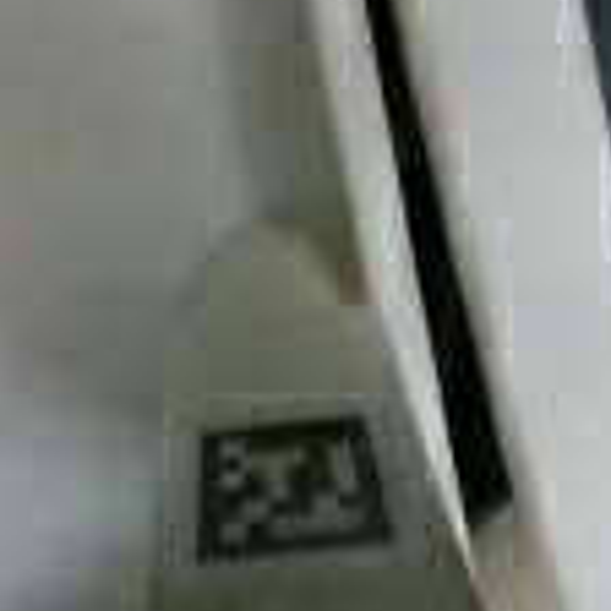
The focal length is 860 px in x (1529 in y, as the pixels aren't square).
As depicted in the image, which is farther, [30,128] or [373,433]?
[30,128]

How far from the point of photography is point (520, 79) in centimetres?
12.1

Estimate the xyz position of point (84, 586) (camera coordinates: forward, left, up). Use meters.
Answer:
(0.132, 0.034, -0.025)

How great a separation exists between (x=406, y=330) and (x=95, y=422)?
0.155ft

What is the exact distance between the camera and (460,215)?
0.406 feet

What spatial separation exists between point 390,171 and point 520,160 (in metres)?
0.018

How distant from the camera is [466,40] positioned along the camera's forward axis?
0.119 meters

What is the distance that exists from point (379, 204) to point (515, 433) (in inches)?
1.14

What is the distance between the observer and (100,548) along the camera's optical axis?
0.430ft

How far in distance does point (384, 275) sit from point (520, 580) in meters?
0.041

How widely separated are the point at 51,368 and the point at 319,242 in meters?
0.042

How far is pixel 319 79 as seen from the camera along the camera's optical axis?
14.1 centimetres

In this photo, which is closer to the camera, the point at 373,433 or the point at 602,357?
the point at 373,433

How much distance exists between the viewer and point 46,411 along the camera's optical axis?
0.128 m

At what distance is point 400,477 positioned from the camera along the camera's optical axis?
3.28 inches

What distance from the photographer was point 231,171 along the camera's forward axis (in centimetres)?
13.8

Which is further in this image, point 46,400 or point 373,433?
point 46,400

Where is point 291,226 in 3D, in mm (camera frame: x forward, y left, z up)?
(135, 2, 7)

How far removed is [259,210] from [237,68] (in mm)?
14

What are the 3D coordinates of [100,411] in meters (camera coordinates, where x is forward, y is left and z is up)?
(0.129, 0.031, -0.009)

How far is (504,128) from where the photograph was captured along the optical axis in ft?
0.399
